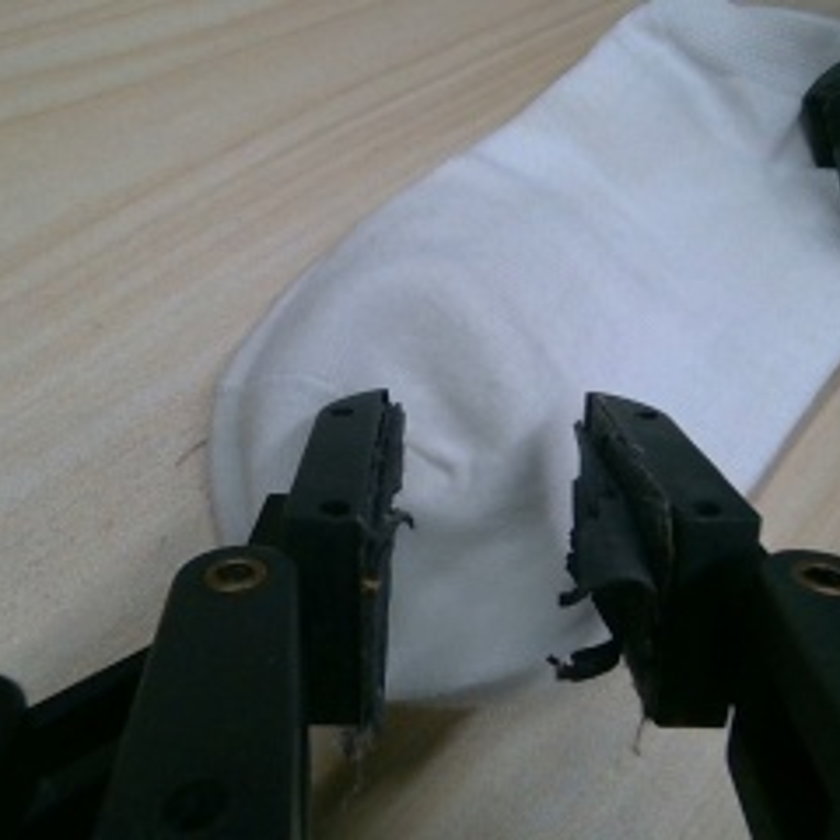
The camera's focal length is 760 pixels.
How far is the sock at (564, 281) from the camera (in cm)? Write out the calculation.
Actual size ≈ 8.3 cm
Edges: (449, 166), (761, 477)
Size in the image = √((761 - 449)² + (477 - 166)²) = 441 px
Depth = focal length · actual size / size in the image = 760 · 8.3 / 441 = 14.3 cm
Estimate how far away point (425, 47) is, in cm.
17.3
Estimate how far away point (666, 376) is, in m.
0.130
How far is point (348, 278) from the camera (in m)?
0.118
